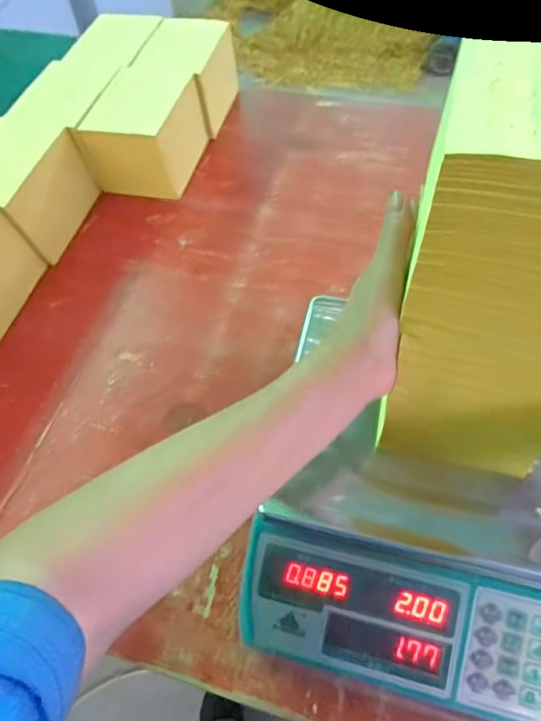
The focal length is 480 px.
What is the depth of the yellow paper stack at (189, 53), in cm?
81.2
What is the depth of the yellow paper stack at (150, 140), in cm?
72.4
